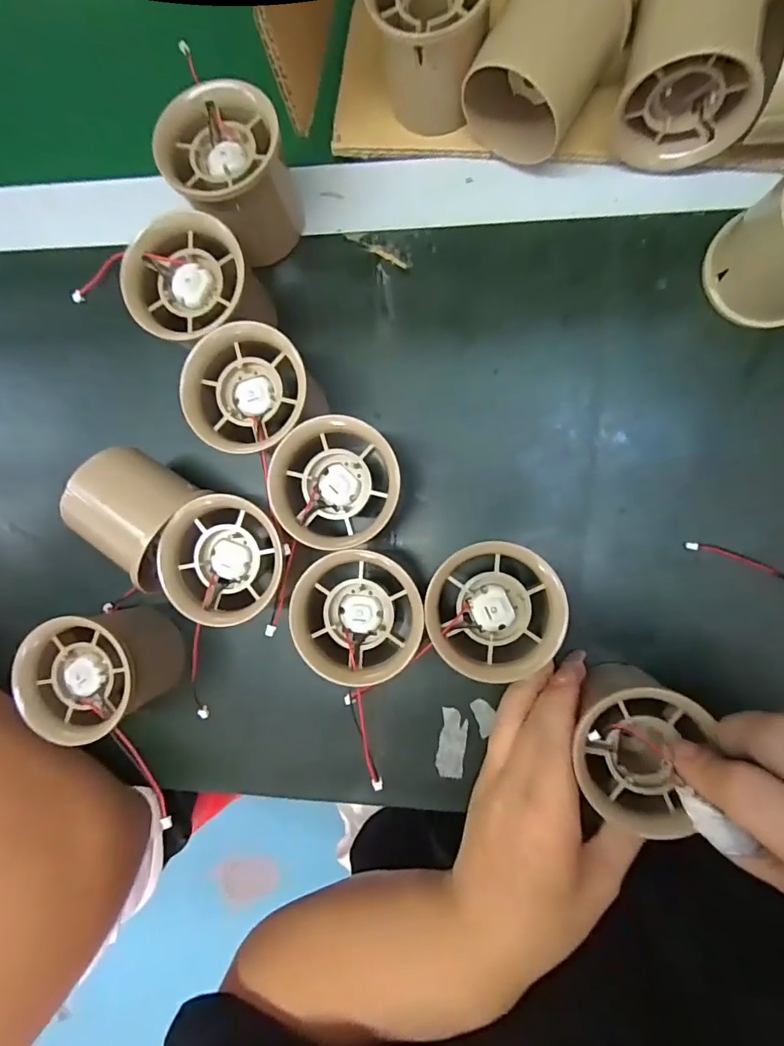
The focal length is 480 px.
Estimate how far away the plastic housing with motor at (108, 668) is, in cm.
23.1
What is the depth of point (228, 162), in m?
0.207
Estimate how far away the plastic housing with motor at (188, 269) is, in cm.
23.3
